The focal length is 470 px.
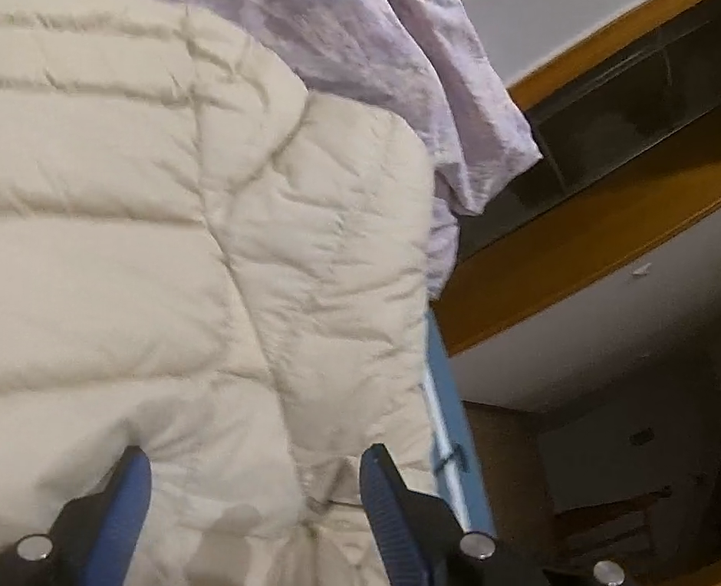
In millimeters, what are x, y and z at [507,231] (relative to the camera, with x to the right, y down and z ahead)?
(552, -233, 1699)

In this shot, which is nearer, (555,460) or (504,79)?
(504,79)

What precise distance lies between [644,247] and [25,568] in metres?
1.684

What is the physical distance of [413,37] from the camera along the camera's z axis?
0.389 m

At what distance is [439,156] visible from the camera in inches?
17.93

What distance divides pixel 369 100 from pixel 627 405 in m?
4.212

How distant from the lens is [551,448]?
401.5 cm

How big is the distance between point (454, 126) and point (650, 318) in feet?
7.352

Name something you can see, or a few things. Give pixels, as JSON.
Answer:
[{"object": "cream jacket", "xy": [76, 271]}]

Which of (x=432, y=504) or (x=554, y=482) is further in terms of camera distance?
(x=554, y=482)

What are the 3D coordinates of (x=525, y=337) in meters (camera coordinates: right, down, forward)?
(0.653, 0.160, 1.780)

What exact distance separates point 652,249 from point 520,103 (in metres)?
1.028

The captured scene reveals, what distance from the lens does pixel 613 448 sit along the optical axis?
11.942 feet

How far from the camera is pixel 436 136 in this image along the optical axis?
444 mm

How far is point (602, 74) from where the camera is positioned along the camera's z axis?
3.539 feet

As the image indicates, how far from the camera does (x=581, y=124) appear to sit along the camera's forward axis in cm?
125.3

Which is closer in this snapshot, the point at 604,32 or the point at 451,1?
the point at 451,1

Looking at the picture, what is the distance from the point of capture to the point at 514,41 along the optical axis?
58.6cm
